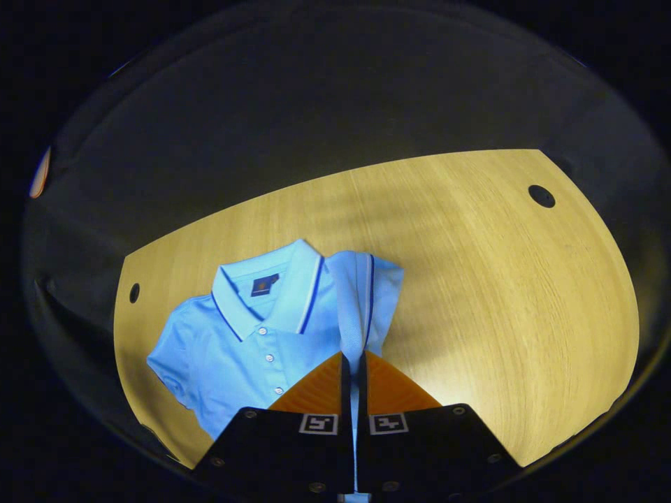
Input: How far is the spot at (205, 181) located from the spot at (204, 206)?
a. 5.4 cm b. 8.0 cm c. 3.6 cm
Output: b
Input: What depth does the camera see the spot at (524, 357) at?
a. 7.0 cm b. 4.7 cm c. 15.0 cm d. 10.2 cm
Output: c
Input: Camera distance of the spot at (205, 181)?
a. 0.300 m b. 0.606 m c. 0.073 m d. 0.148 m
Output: a
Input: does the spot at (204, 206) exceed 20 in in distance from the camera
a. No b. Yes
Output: a
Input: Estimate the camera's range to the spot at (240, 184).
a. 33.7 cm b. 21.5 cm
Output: a
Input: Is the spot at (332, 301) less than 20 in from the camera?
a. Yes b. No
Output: a
